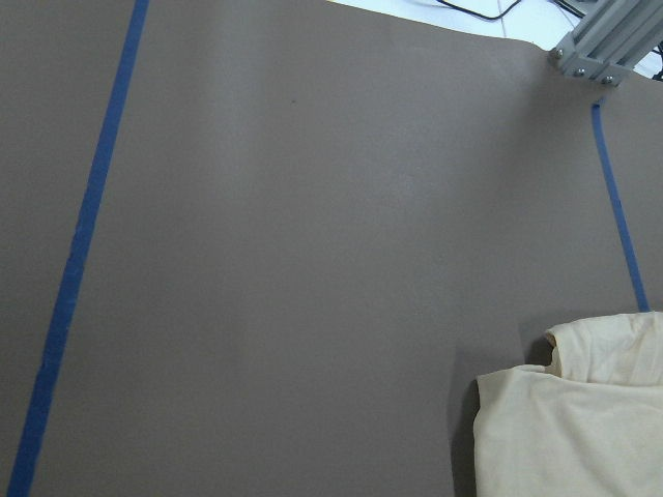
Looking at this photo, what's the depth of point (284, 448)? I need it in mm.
About 263 millimetres.
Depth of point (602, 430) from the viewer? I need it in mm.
About 309 millimetres.
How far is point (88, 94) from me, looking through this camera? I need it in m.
About 0.317 metres.
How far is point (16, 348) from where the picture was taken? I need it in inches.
About 9.8 inches.
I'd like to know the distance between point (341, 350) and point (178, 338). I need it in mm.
About 95 millimetres.
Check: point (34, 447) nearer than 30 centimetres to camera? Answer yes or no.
Yes.
